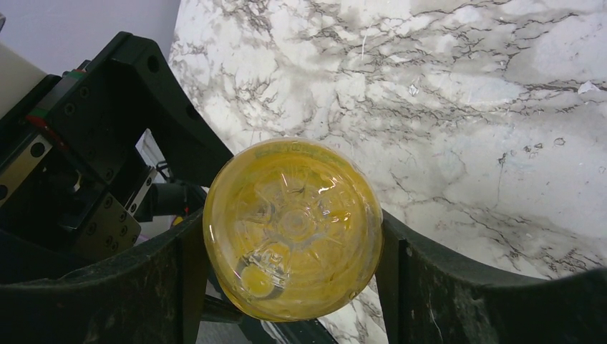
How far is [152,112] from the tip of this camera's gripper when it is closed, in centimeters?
8.7

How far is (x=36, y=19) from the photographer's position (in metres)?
0.57

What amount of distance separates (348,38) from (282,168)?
27.4cm

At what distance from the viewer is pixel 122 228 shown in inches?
6.80

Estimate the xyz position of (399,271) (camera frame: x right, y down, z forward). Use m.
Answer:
(0.031, 0.032, 0.102)

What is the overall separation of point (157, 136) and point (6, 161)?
70mm

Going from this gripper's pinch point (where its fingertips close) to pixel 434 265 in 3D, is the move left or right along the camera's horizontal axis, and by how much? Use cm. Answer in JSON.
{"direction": "right", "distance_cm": 3.9}

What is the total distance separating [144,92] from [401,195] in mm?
231

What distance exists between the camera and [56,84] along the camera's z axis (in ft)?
0.42

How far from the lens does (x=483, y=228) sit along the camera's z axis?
0.801ft

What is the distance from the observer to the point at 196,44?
0.61 meters

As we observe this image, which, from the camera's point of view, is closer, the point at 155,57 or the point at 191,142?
the point at 155,57

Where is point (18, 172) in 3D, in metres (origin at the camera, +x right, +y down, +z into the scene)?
(-0.107, -0.001, 0.114)

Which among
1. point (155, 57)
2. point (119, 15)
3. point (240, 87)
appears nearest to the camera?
point (155, 57)

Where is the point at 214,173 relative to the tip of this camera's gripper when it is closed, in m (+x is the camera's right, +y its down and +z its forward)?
(-0.049, -0.018, 0.042)

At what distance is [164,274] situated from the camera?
9.0 cm

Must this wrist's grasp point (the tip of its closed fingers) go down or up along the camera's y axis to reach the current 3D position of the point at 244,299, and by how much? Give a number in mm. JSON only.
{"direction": "down", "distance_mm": 24}

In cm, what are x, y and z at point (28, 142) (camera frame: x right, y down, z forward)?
(-10.6, -1.2, 11.7)

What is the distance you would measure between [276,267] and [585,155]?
0.22 m

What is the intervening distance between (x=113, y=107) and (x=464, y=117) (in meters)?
0.25

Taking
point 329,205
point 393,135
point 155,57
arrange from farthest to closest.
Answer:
point 393,135, point 155,57, point 329,205

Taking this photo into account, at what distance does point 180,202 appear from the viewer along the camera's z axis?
1.920 feet

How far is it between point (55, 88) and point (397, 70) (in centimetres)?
26.8

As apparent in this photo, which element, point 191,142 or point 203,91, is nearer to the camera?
point 191,142

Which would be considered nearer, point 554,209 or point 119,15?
point 554,209

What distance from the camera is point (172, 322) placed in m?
0.10

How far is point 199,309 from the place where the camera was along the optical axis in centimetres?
12.0
